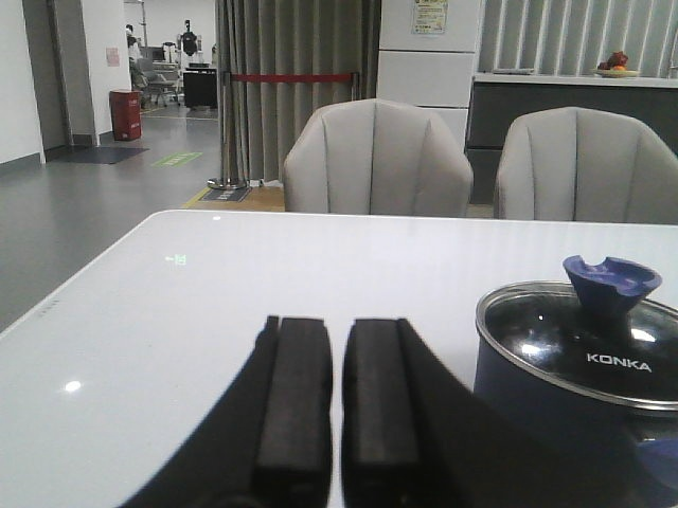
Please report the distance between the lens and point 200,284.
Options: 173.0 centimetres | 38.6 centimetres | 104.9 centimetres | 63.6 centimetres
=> 63.6 centimetres
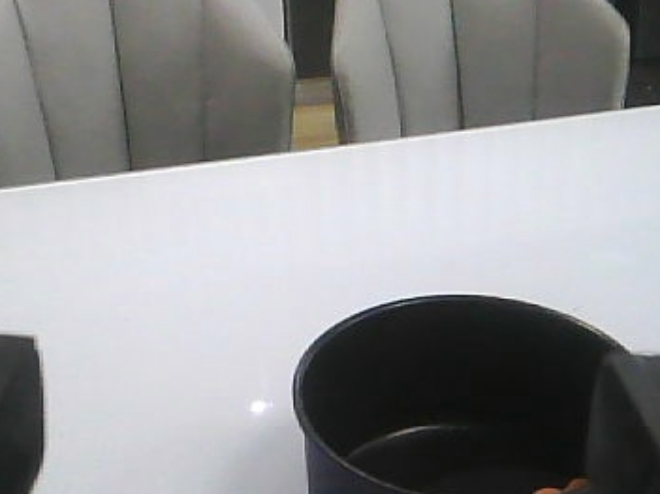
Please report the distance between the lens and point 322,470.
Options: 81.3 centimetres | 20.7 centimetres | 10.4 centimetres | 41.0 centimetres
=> 41.0 centimetres
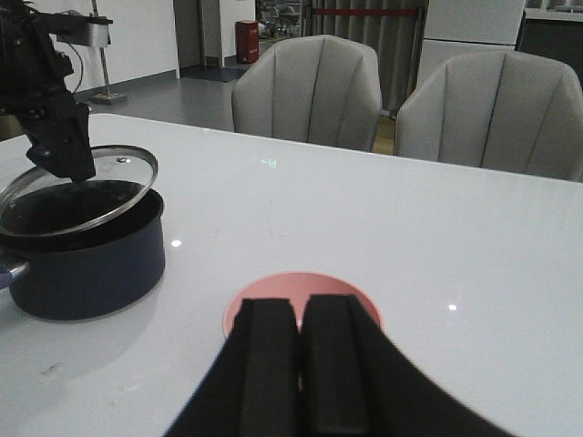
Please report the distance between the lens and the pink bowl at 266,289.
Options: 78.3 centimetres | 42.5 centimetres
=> 42.5 centimetres
